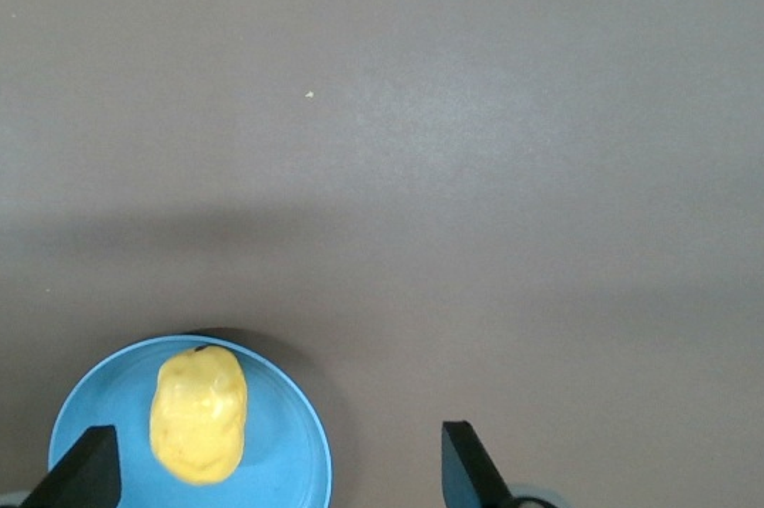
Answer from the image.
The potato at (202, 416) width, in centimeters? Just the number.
6.1
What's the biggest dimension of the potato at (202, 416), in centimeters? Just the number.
8.9
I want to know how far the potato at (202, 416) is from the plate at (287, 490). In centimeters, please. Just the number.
10.2
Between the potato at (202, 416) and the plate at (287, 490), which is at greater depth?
plate
